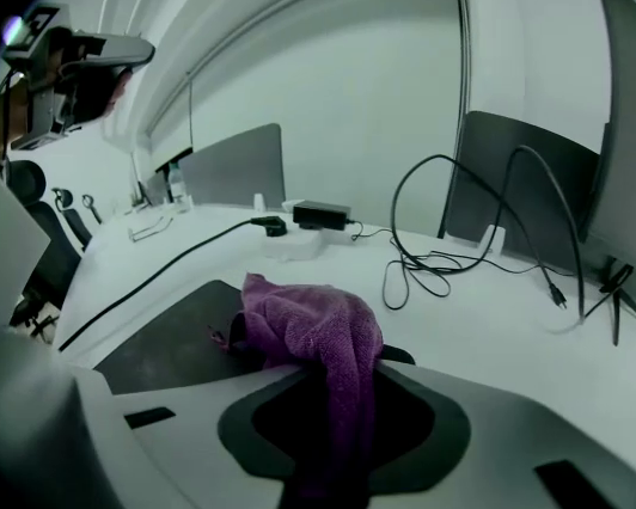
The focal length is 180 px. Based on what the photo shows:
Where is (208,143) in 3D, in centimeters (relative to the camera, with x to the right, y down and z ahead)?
(-78.1, -77.1, 110.2)

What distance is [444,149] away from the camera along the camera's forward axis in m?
0.432

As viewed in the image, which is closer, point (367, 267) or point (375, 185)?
point (367, 267)

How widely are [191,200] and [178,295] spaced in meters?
0.916

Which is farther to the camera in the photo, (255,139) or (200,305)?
(255,139)

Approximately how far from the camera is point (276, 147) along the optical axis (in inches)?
18.03

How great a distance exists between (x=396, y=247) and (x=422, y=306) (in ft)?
0.476

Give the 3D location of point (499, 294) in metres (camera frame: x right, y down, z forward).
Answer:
(0.234, 0.049, 0.162)

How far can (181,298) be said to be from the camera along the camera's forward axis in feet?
0.680

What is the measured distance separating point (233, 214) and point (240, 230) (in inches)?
7.84

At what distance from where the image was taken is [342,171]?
661mm

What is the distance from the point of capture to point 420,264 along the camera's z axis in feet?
0.685

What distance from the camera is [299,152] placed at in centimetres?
73.7

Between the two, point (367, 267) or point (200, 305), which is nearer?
point (200, 305)

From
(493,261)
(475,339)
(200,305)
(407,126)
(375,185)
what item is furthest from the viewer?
(375,185)

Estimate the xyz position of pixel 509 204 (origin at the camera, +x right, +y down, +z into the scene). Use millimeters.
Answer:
(331, -97, 209)

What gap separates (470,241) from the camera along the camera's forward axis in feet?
0.927

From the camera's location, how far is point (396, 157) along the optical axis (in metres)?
0.528

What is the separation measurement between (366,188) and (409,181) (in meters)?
0.158

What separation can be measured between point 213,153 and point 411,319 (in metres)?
0.831

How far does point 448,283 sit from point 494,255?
0.570 feet

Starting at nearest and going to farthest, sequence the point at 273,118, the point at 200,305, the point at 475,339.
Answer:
the point at 475,339 < the point at 200,305 < the point at 273,118

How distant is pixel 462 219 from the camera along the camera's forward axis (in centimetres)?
27.2
